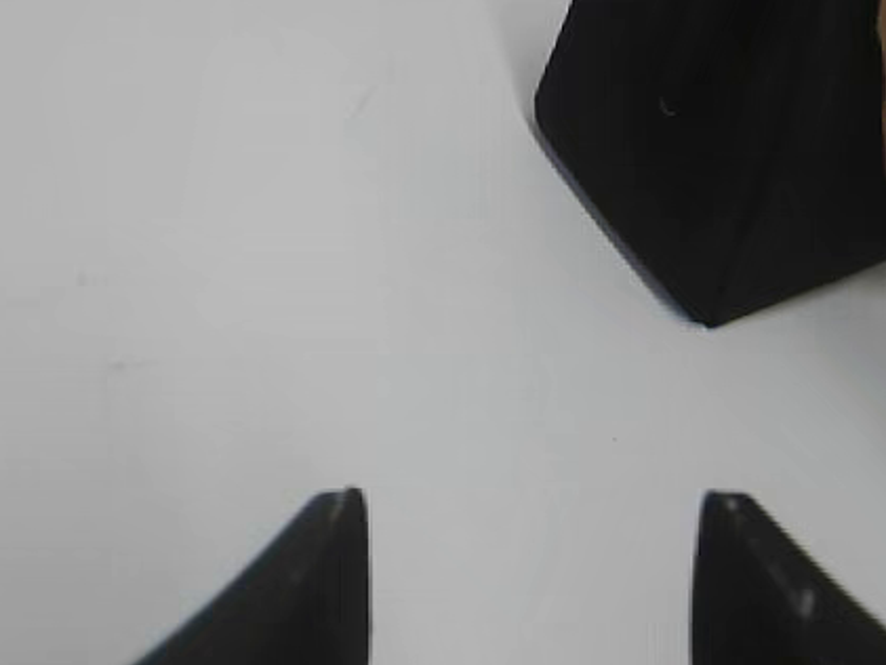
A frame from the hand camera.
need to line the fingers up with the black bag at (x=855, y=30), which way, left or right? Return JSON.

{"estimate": "right"}

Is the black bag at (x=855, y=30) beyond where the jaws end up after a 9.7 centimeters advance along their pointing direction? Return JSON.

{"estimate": true}

